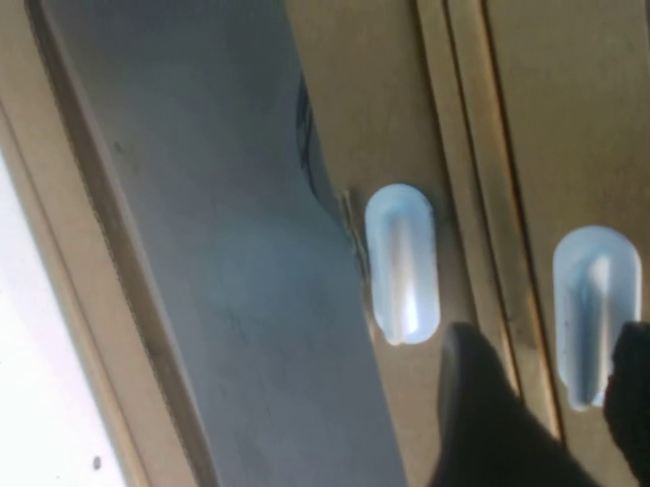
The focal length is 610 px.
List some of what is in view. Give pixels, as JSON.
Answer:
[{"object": "grey window", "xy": [204, 233]}]

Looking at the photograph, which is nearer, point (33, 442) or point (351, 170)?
point (351, 170)

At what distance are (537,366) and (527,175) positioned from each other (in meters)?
0.044

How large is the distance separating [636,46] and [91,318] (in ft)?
0.573

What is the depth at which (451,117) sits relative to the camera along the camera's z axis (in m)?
0.127

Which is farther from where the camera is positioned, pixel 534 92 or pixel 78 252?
pixel 78 252

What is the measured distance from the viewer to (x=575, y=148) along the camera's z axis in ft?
0.387

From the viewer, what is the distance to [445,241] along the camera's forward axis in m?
0.137

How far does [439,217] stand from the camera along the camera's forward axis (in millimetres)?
136

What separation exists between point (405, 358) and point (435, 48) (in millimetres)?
75

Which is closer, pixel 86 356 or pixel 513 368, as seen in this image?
pixel 513 368

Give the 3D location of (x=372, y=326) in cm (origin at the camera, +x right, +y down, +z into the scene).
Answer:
(1.4, 1.9, 15.7)

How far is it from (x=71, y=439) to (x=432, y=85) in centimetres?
16.5

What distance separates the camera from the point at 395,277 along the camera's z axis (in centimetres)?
14.1

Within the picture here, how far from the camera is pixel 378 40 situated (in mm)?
129

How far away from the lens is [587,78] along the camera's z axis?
0.114 meters

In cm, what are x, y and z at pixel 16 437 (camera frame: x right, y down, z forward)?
(-9.2, 5.8, 19.1)

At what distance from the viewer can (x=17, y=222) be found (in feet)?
0.657
